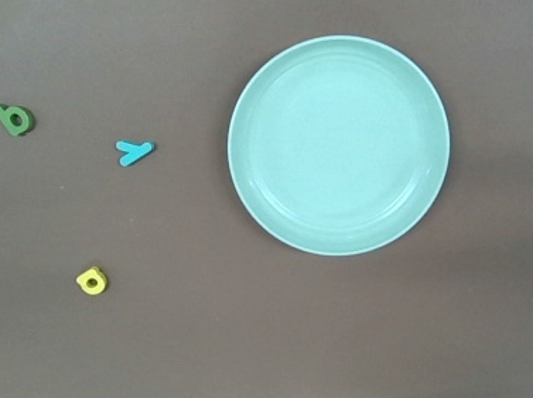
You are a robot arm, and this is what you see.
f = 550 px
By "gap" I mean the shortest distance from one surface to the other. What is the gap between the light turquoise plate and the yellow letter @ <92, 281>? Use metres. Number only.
0.165
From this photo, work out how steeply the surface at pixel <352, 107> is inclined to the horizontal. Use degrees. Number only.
2
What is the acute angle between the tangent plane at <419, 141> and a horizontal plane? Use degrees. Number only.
27
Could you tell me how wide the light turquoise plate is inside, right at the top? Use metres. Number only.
0.187
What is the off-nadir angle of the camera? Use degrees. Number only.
15
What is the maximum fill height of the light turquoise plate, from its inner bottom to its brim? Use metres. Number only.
0.019
